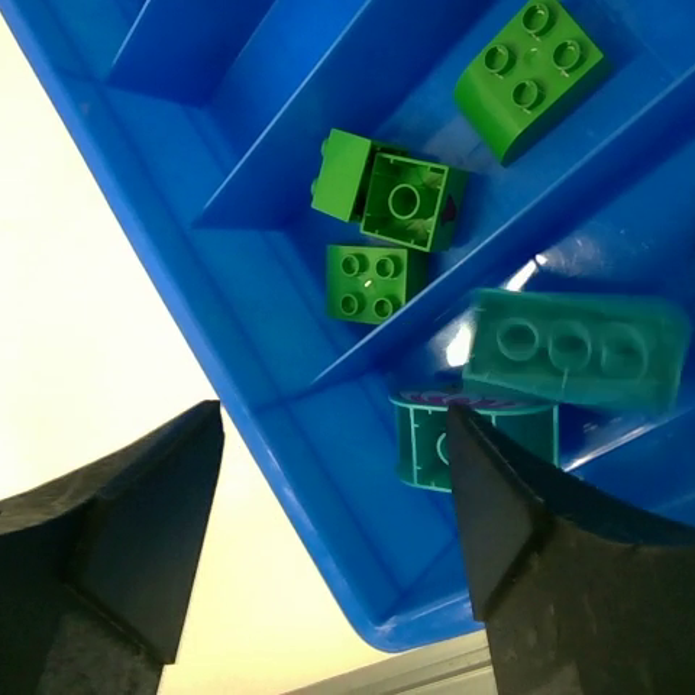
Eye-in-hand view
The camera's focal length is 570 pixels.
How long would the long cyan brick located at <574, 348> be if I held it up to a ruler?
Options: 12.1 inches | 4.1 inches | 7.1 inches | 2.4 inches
2.4 inches
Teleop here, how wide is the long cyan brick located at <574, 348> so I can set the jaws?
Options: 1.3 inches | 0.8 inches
1.3 inches
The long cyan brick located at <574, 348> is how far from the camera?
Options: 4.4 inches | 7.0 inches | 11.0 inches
7.0 inches
